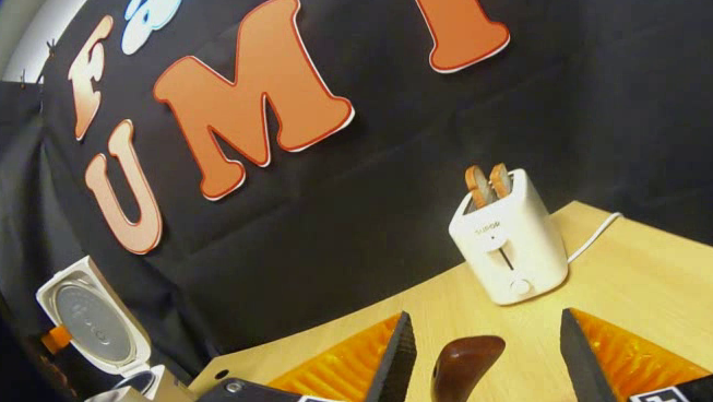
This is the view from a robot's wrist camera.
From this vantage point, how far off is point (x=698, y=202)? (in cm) Approximately 45.9 centimeters.
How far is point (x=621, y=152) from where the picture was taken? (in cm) Approximately 51.6 centimeters.
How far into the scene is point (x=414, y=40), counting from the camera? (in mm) Approximately 545 millimeters.
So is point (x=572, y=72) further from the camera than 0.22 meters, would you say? Yes.
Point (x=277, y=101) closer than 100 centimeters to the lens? Yes.
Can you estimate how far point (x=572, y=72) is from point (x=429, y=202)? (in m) Approximately 0.398 meters.
